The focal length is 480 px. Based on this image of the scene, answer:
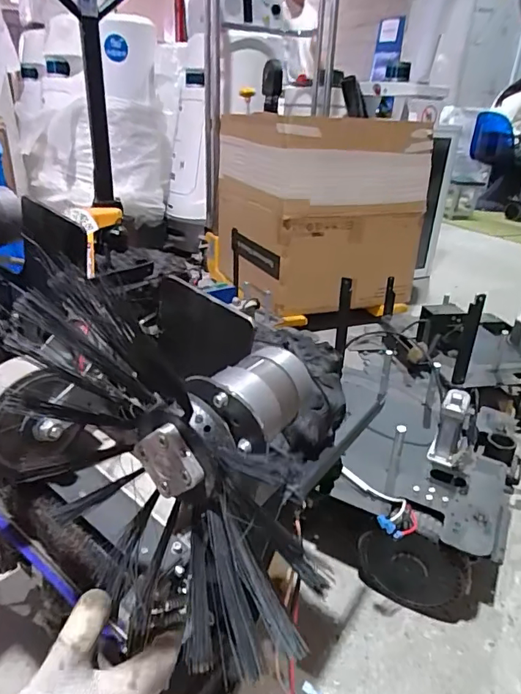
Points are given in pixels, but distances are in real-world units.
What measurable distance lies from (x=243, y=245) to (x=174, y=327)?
1465 millimetres

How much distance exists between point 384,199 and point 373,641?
1370 millimetres

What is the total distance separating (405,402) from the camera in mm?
1038

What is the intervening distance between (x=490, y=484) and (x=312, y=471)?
1.627 ft

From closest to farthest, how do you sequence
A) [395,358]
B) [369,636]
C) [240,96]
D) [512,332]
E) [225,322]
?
[225,322] → [369,636] → [395,358] → [512,332] → [240,96]

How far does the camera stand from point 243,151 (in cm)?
179.2

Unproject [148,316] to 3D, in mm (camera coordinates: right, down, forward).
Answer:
(-91, -25, 393)

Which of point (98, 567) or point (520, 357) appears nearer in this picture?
point (98, 567)

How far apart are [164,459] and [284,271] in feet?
4.602

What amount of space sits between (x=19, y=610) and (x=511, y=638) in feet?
2.476

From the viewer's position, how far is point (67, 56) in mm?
1864

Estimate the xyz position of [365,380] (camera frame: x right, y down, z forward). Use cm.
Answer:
(24.1, 7.8, 110.8)

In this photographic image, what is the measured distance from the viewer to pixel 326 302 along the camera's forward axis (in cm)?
166.8

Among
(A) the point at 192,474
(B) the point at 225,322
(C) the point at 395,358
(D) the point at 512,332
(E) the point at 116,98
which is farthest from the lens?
(E) the point at 116,98

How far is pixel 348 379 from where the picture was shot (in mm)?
1113

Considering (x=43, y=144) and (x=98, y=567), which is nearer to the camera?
(x=98, y=567)

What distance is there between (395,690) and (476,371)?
721 millimetres

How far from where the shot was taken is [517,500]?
1005 mm

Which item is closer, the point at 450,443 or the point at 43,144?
the point at 450,443

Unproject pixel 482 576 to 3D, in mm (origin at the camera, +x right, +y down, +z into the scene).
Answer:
(381, 395, 829)

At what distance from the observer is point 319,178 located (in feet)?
4.942

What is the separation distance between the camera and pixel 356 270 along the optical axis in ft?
5.433

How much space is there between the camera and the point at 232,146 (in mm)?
1863
